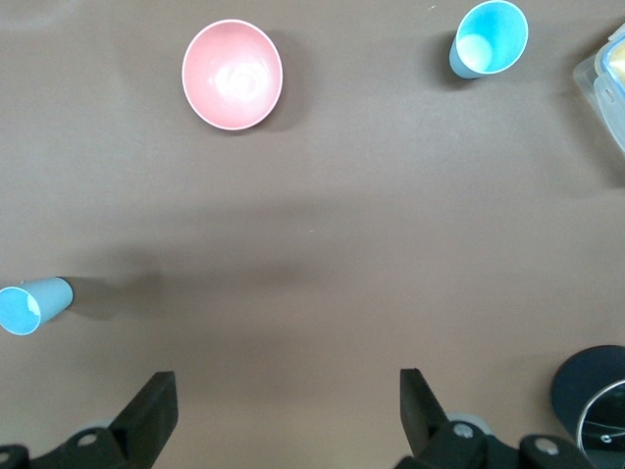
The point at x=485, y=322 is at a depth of 22.2 inches.
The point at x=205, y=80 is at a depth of 20.4 inches.
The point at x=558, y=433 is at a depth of 23.0 inches.
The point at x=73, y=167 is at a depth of 23.5 inches.
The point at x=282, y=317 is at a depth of 23.8 inches.
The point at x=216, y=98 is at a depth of 20.7 inches.
